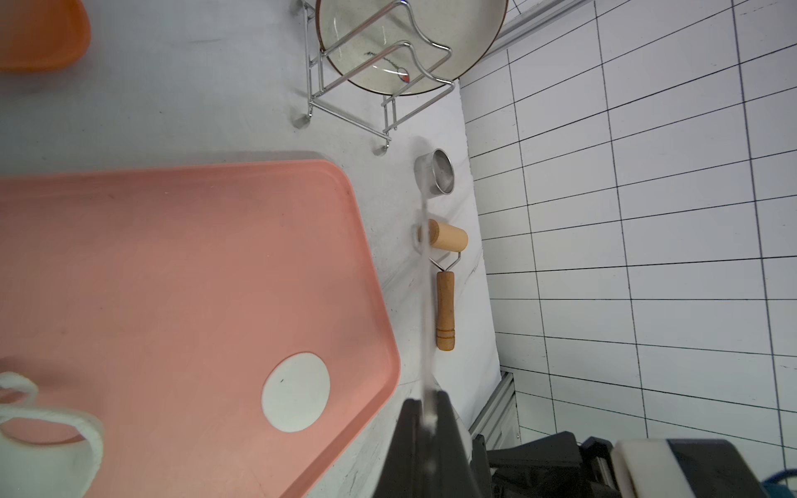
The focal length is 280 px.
(1) From the wrist camera view, how far is the pink tray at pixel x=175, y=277 from the fingertips, in cm? Roughly is fine.
Solution: About 20 cm straight-line.
(2) Where's the wooden roller at pixel x=446, y=237 relative to the claw, left or right?
Solution: My answer: right.
(3) i need the depth for the wooden roller at pixel x=446, y=237
In cm, please. Roughly is fine.
Solution: Depth: 44 cm.
